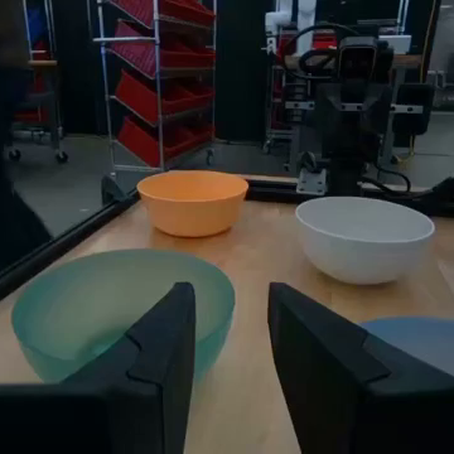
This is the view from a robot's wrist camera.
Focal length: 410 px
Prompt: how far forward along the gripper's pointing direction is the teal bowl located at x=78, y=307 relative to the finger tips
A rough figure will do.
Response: about 24 centimetres

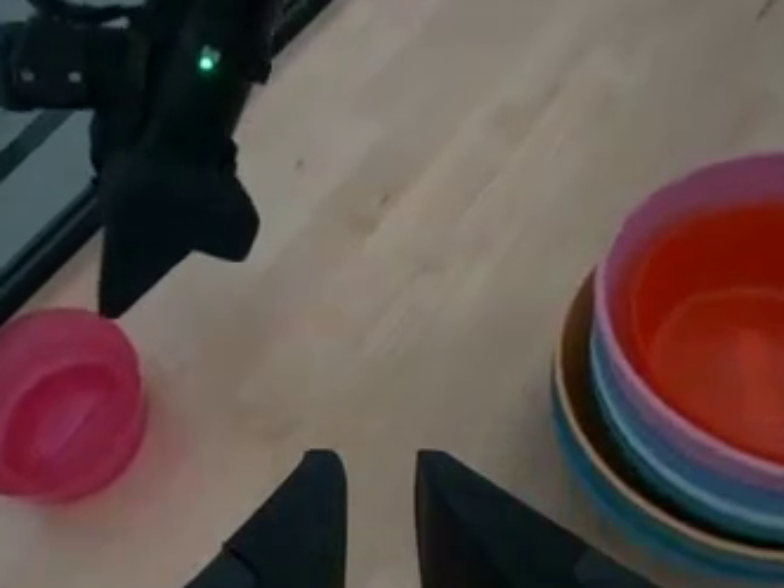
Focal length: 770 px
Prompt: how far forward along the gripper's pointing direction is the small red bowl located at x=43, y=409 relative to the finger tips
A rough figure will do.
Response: about 34 centimetres

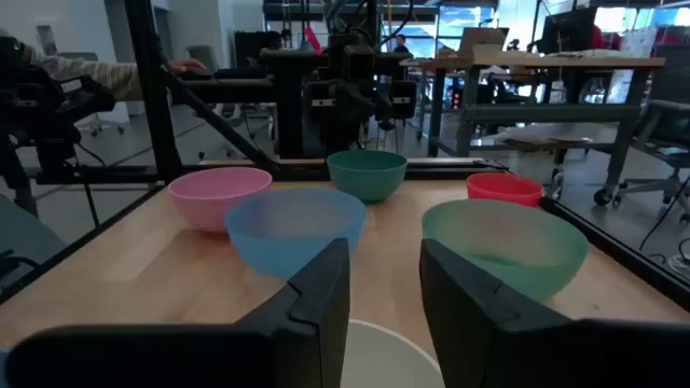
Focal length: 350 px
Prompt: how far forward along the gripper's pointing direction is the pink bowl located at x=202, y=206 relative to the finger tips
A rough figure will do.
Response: about 34 centimetres

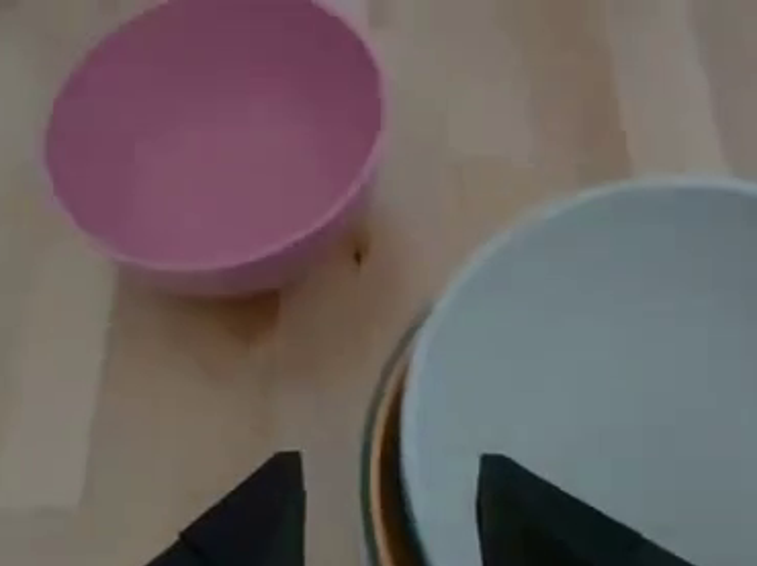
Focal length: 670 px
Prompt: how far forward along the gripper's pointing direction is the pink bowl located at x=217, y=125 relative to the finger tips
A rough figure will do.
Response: about 26 centimetres

